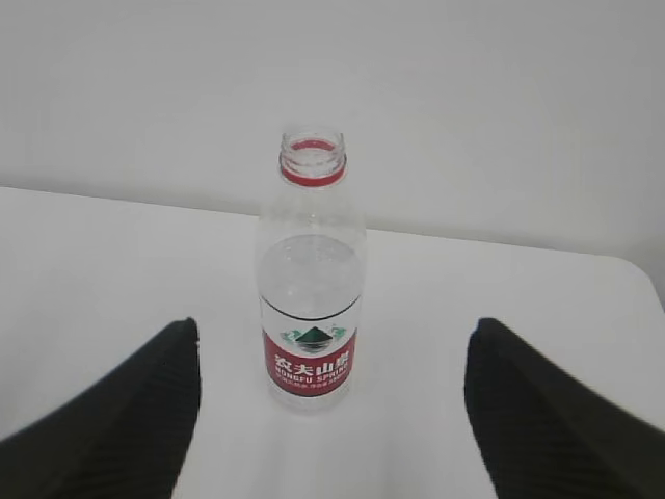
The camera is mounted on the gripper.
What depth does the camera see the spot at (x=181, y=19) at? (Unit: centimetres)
40.4 cm

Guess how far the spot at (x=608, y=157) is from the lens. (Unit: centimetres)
44.4 cm

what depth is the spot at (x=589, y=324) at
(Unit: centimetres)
44.0 cm

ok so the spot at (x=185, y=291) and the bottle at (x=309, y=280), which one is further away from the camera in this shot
the spot at (x=185, y=291)

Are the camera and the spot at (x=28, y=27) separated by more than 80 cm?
no

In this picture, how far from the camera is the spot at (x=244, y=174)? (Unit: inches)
20.1 in

